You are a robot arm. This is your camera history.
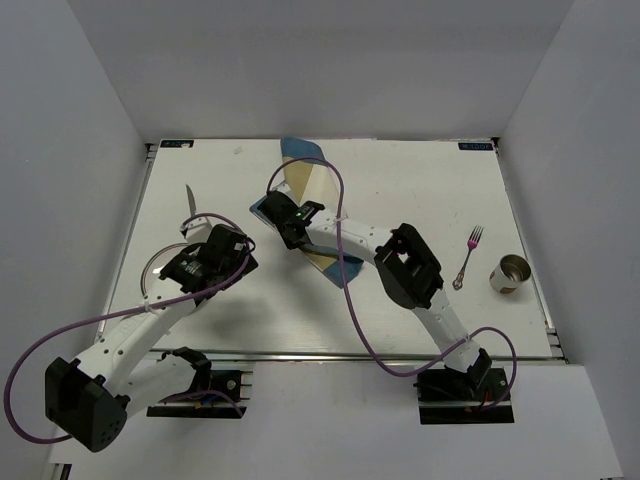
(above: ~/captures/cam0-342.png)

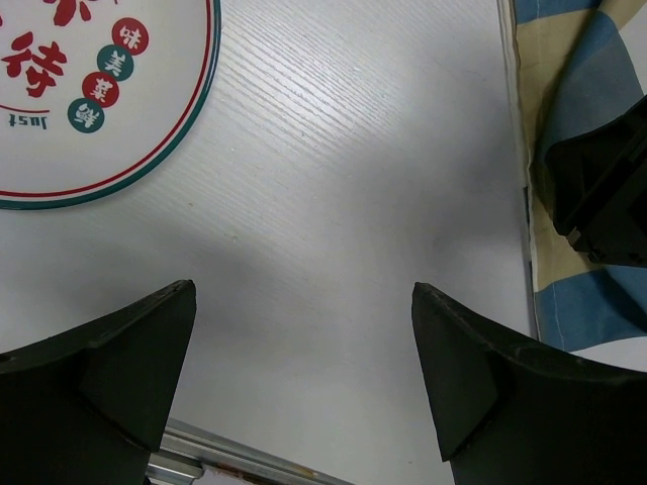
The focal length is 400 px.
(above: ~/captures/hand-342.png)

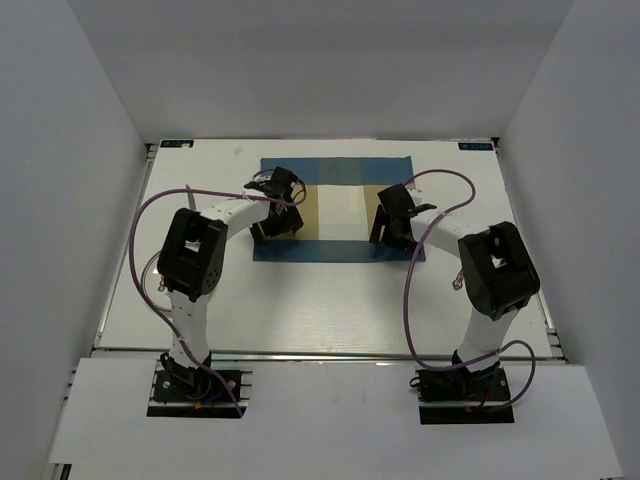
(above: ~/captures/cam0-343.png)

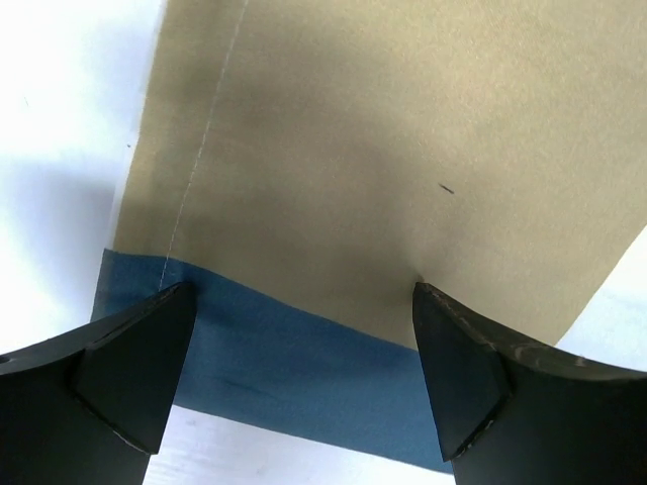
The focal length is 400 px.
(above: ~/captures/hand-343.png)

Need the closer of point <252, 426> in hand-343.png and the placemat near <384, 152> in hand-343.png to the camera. the placemat near <384, 152> in hand-343.png
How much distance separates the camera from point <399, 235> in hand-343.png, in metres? around 0.143 metres
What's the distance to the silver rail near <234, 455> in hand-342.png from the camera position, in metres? around 0.293 metres
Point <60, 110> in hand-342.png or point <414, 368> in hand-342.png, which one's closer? point <60, 110> in hand-342.png
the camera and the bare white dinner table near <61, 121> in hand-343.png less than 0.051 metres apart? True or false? false
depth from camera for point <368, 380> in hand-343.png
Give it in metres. around 0.174 metres
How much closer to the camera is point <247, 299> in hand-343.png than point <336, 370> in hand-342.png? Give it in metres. 0.143 metres
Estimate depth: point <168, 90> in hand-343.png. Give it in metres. around 0.116 metres
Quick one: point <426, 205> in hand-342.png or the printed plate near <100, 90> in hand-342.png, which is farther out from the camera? point <426, 205> in hand-342.png
